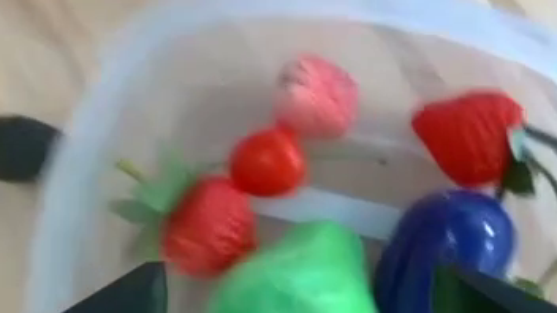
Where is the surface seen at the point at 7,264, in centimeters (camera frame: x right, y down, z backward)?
(-9.4, 3.7, -17.0)

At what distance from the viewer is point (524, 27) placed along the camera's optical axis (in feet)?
0.66

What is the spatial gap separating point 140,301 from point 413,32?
0.15m

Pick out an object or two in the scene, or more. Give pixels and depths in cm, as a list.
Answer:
- purple eggplant (409, 275): 15.5 cm

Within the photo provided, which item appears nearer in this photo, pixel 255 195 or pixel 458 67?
pixel 255 195

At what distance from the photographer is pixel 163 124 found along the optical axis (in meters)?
0.18

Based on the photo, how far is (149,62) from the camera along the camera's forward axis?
0.609 ft

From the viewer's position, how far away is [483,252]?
0.15 metres

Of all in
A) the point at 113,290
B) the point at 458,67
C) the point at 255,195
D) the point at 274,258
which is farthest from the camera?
the point at 458,67

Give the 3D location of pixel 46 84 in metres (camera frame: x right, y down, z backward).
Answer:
(-0.083, -0.025, -0.181)

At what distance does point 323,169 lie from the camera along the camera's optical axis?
18.5 centimetres

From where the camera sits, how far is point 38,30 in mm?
184

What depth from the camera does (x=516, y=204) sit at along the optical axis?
0.622 ft

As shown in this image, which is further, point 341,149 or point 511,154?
point 341,149

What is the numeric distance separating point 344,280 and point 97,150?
0.317 feet

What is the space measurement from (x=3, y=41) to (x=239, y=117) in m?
0.09

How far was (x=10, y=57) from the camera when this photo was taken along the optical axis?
0.18m
